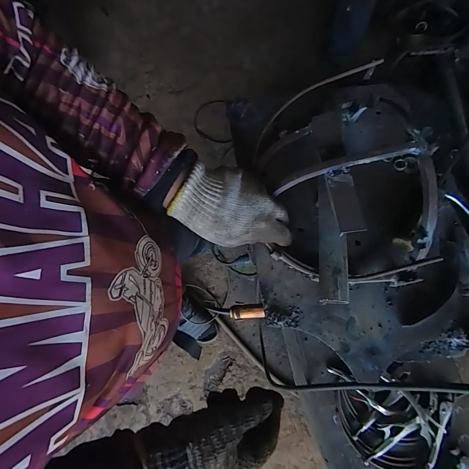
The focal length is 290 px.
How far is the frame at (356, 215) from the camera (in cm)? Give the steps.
Opposite edges: (274, 193), (438, 193)
True size ~ 19.1 cm
Size in pixels = 438 - 274 = 164 px
Depth = focal length * true size / size in pixels = 290 * 19.1 / 164 = 33.8 cm
